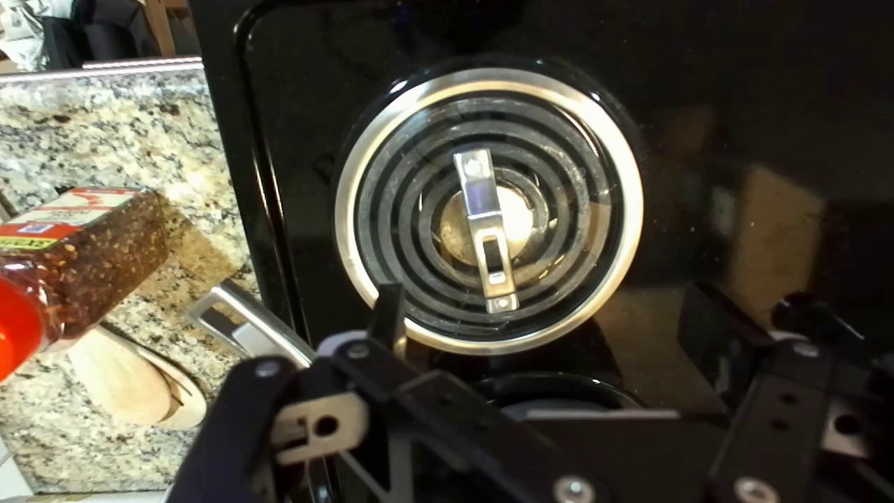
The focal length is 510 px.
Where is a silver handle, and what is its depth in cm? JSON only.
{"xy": [473, 163], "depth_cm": 26.9}
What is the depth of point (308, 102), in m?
0.281
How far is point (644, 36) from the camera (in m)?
0.271
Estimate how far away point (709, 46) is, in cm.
27.4
